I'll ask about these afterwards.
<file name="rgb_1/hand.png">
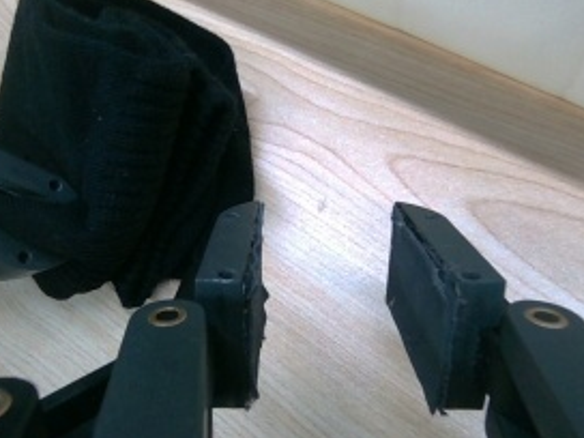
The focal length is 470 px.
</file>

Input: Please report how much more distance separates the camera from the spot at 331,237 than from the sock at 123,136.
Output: ~1.1 inches.
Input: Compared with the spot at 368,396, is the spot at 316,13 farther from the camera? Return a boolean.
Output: True
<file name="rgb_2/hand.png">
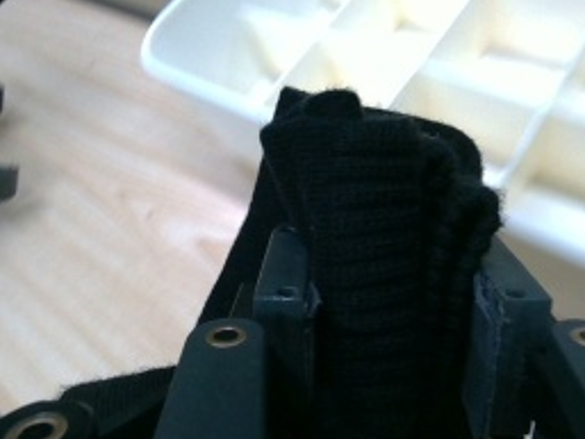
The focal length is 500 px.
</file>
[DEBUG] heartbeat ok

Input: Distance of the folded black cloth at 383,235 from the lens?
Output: ~3.0 inches.
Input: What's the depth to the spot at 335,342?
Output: ~3.1 inches.
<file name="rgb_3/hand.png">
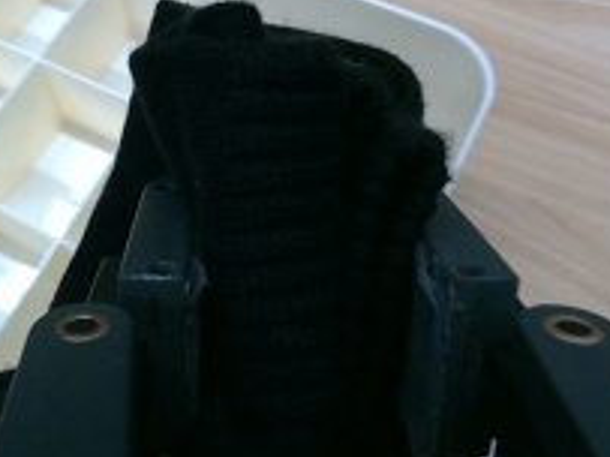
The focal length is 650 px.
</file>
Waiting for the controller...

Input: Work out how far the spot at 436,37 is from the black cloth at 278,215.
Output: ~7.3 inches.
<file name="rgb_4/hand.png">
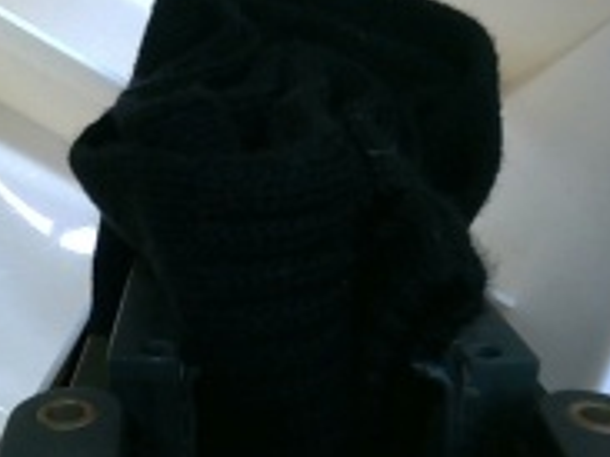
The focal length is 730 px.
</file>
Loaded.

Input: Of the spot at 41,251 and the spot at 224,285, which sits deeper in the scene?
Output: The spot at 41,251.
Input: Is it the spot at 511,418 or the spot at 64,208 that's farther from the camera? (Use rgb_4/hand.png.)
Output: The spot at 64,208.
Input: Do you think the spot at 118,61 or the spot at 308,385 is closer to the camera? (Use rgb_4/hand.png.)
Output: The spot at 308,385.
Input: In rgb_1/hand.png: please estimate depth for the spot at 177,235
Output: ~5.5 inches.
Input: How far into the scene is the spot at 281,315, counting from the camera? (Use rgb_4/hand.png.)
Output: ~3.0 inches.
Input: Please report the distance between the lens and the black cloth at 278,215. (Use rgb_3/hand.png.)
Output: ~3.1 inches.
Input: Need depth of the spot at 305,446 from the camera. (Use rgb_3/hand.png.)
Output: ~3.2 inches.
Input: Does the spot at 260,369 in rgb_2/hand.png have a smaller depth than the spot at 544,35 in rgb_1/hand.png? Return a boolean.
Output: True
